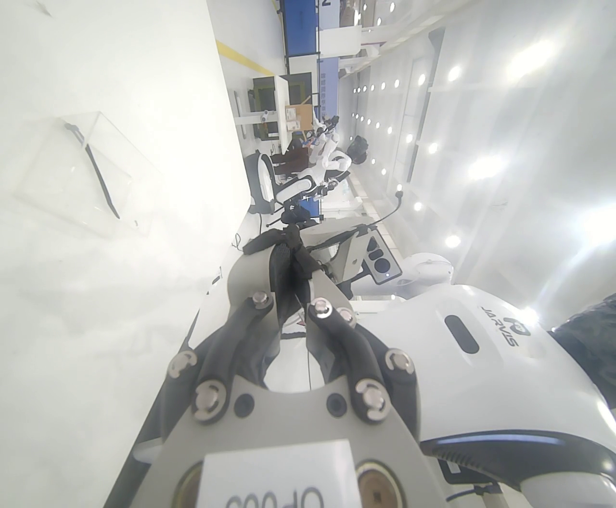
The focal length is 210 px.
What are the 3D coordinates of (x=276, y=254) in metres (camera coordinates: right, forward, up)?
(-0.011, 0.121, -0.001)

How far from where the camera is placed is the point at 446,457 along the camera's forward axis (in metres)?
0.335

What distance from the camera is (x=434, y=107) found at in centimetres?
466.8

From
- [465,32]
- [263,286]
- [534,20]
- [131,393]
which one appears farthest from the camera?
[465,32]

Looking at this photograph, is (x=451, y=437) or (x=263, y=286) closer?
(x=263, y=286)

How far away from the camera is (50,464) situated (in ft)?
0.620

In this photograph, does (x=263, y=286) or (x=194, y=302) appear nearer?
(x=263, y=286)

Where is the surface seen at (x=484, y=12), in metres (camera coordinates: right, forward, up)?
(3.149, 3.578, 4.001)

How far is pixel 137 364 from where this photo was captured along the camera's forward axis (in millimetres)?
284

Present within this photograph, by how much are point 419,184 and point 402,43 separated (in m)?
3.512

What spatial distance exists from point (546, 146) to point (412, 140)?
9.108 feet

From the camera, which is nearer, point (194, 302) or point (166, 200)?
point (166, 200)

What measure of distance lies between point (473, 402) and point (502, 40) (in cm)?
554.5

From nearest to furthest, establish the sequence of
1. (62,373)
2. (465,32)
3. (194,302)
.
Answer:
(62,373)
(194,302)
(465,32)

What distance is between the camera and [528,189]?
3241mm

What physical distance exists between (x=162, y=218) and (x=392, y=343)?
18.11 inches

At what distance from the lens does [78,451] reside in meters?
0.212

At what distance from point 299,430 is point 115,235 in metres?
0.310

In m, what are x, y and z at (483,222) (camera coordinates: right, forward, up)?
(3.416, 3.917, 0.545)

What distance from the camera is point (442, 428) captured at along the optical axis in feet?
1.052

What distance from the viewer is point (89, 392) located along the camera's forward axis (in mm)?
224

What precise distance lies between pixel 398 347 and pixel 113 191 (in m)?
0.499

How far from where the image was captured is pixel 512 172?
3.402 meters
